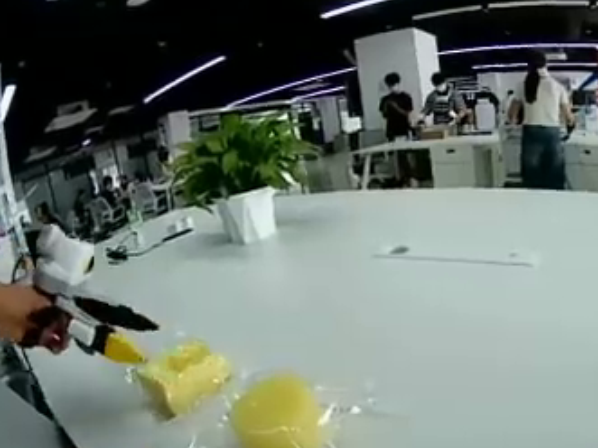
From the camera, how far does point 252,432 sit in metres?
0.264

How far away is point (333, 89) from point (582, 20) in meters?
4.012

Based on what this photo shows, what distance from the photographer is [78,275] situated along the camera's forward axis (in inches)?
15.68

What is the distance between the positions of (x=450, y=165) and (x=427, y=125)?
942 mm

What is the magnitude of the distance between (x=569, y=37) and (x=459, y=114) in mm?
2790

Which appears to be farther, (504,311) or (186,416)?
(504,311)

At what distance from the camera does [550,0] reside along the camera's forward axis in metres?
3.447

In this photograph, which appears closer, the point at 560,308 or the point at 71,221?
the point at 560,308

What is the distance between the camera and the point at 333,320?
0.492 metres

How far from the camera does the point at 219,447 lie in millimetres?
294

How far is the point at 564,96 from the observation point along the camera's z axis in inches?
88.61

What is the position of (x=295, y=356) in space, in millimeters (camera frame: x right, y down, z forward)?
(-7, 152, 423)

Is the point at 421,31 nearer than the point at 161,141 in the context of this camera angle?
Yes

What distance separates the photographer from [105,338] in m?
0.390

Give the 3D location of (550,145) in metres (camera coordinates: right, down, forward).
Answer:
(1.732, -0.644, 2.259)

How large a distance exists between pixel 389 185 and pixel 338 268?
3836 millimetres

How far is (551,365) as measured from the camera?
28.8 cm
